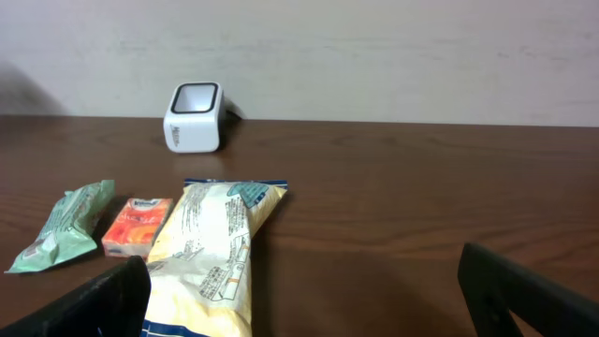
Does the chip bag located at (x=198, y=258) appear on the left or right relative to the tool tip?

left

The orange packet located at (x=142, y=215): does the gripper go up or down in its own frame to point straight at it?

down

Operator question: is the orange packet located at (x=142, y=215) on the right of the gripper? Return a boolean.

false

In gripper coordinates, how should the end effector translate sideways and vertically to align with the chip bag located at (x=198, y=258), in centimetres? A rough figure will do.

9 centimetres left / 11 centimetres down

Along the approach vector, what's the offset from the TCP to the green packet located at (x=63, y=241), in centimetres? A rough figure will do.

17 centimetres

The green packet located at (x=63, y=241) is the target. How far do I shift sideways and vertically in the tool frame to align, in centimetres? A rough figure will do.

23 centimetres left / 12 centimetres down

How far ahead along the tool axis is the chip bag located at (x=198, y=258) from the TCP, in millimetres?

133 millimetres

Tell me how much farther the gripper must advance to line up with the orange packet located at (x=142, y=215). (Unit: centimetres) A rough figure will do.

21 centimetres

